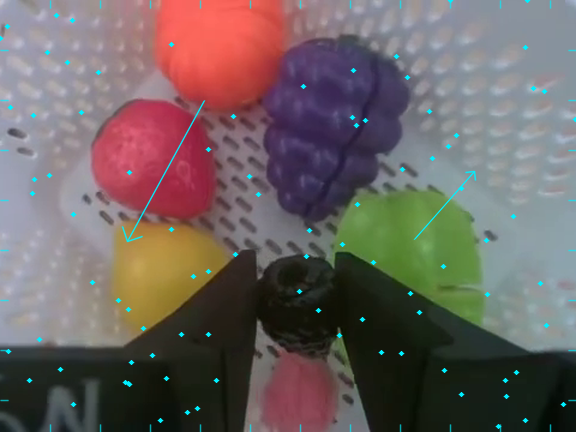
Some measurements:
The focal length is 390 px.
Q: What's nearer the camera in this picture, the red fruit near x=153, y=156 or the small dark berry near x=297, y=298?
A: The small dark berry.
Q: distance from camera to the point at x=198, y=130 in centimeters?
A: Roughly 13.6 cm.
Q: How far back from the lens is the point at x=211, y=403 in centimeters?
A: Roughly 5.3 cm.
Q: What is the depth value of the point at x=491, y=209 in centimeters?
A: Roughly 16.2 cm.
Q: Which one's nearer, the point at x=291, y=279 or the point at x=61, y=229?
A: The point at x=291, y=279.
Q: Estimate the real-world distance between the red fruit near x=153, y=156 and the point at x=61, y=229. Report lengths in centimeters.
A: Roughly 7.2 cm.
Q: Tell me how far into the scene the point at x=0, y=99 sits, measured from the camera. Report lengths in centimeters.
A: Roughly 12.0 cm.
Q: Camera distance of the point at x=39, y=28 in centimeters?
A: Roughly 11.6 cm.
